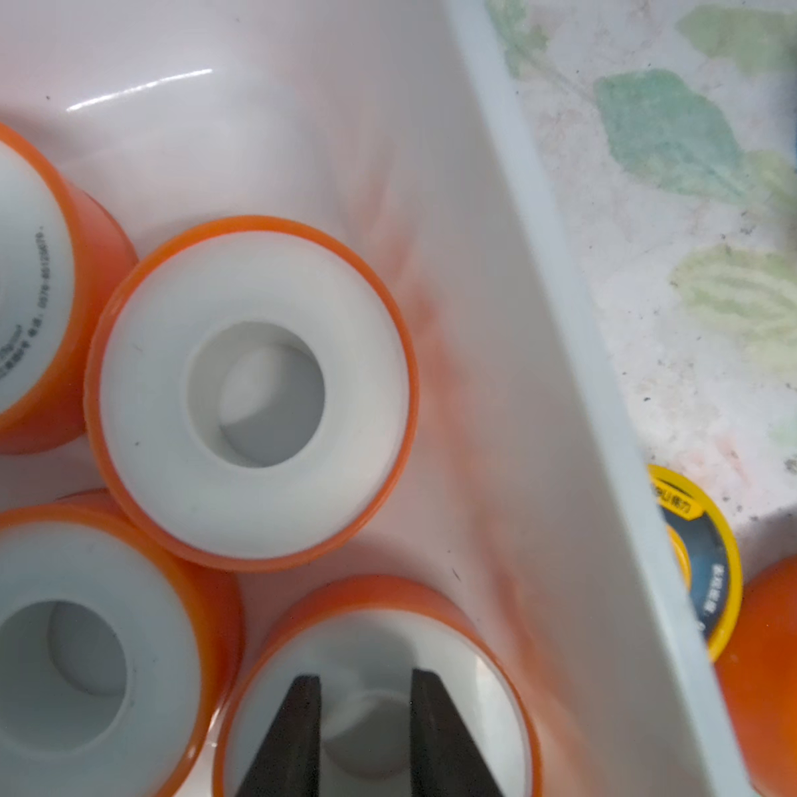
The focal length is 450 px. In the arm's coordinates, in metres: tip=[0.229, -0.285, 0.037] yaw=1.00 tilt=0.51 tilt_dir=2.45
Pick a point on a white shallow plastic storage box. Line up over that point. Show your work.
White shallow plastic storage box: at (258, 70)
Spot straight below the gripper: (366, 677)
Error right in the image ~ -0.028 m
Error up in the image ~ 0.141 m
Image right, in the arm's axes = (cos(yaw), sin(yaw)) = (cos(1.00), sin(1.00)) = (0.540, 0.841)
Image up, in the arm's axes = (-sin(yaw), cos(yaw)) = (-0.841, 0.540)
Move = error right * image right + error up * image up = -0.028 * (0.540, 0.841) + 0.141 * (-0.841, 0.540) = (-0.134, 0.053) m
Goal = tip + move = (0.229, -0.285) + (-0.134, 0.053) = (0.095, -0.232) m
Distance to move = sqrt((-0.134)**2 + 0.053**2) = 0.144 m
Lined up before the move (within 0.02 m)? 0.144 >= 0.02, so no
